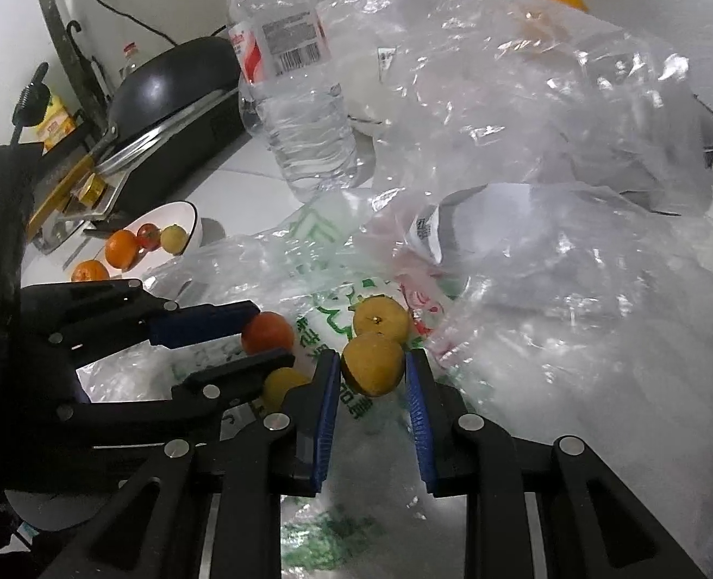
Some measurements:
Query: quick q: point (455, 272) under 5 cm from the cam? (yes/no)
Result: No
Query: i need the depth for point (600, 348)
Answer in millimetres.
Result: 100 mm
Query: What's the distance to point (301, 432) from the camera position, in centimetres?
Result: 7.9 cm
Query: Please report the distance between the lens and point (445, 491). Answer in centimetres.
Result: 6.7 cm
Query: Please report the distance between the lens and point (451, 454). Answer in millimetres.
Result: 71 mm
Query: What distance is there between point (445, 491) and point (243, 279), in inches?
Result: 6.9 in
